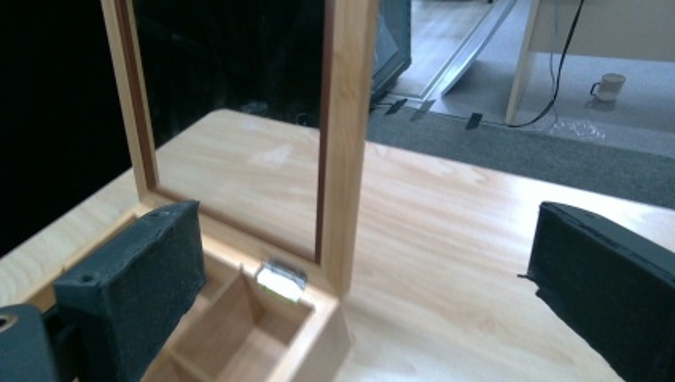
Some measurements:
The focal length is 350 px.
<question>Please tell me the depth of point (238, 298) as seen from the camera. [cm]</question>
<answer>about 26.8 centimetres</answer>
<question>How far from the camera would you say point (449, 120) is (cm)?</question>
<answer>about 166.2 centimetres</answer>
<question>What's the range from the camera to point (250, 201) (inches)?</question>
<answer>about 10.5 inches</answer>
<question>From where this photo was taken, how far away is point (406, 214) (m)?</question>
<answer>about 0.372 metres</answer>
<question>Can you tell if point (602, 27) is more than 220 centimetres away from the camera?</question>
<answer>nope</answer>
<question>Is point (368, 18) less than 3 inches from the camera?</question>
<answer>nope</answer>
